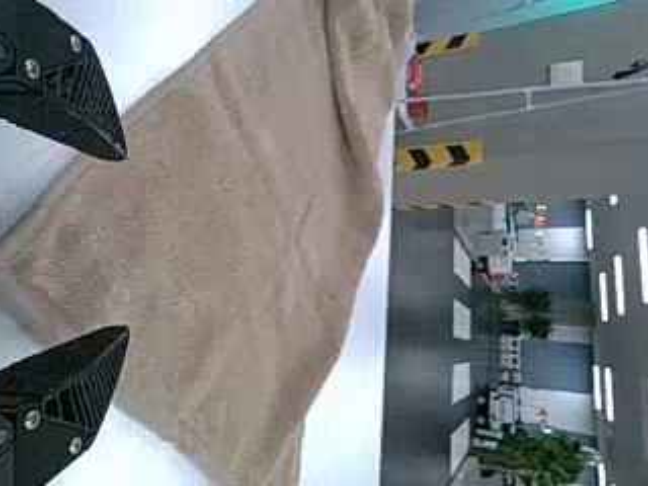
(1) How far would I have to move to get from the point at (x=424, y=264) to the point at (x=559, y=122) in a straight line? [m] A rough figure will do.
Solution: Around 2.9 meters
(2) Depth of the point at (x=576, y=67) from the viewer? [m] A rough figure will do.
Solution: Around 2.1 meters
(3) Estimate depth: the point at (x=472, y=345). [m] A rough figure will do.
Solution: Around 8.7 meters
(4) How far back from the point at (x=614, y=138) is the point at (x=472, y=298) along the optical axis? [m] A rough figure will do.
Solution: Around 7.0 meters
